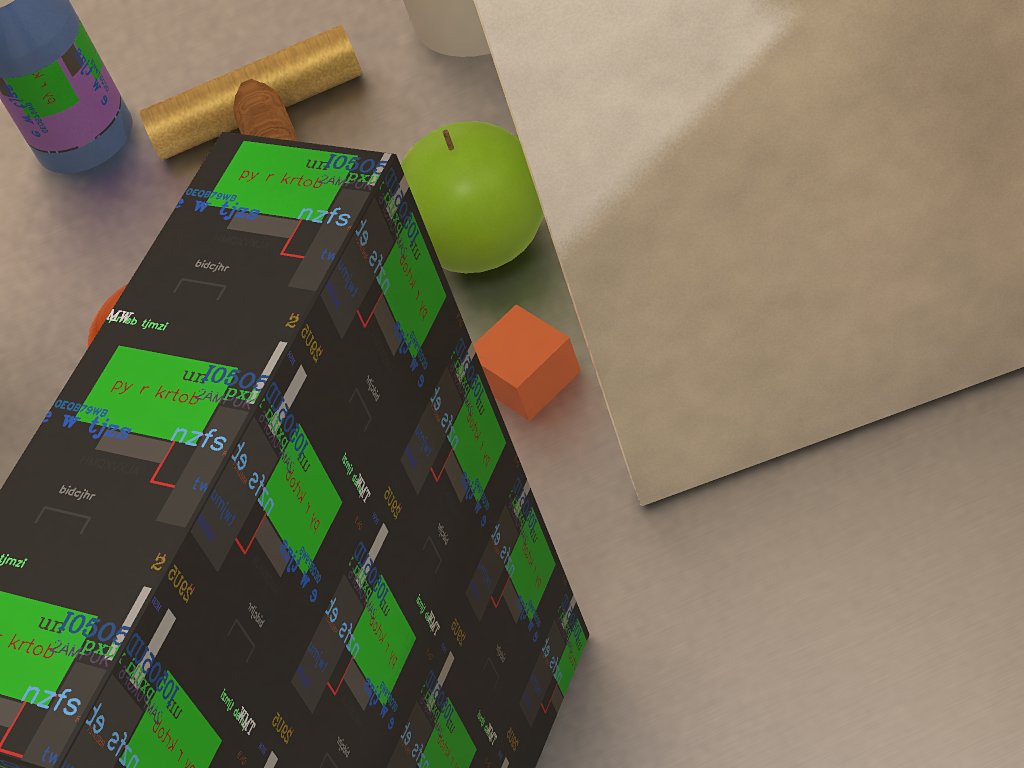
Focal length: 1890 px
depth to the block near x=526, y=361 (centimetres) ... 78.9
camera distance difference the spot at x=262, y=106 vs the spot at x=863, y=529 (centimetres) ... 19.6
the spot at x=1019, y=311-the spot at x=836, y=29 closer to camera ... spot at x=836, y=29
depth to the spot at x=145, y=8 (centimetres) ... 103.8
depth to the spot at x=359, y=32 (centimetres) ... 98.2
